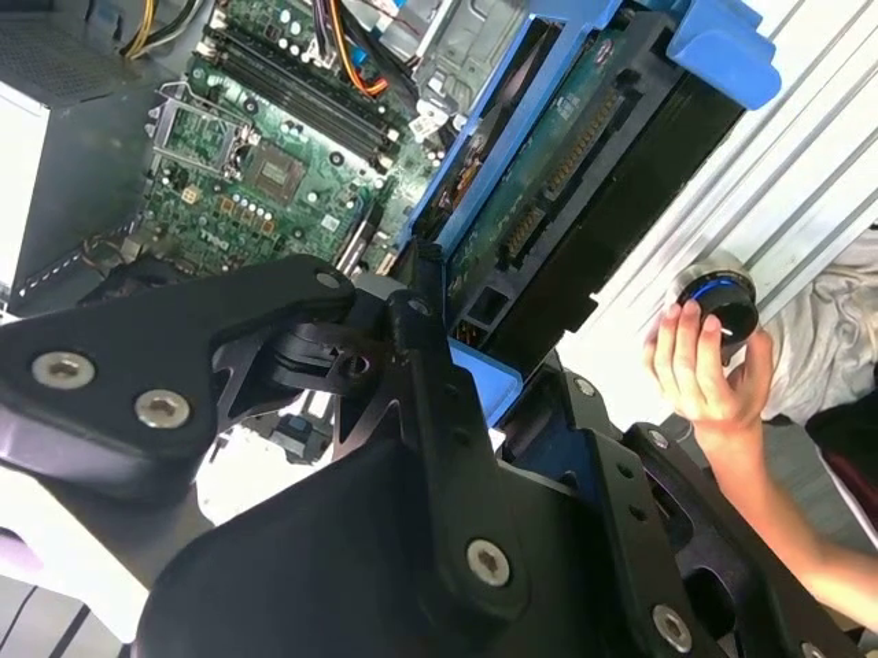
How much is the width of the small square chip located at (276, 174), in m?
0.042 metres.

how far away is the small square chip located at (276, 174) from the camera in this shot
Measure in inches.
17.3 inches.

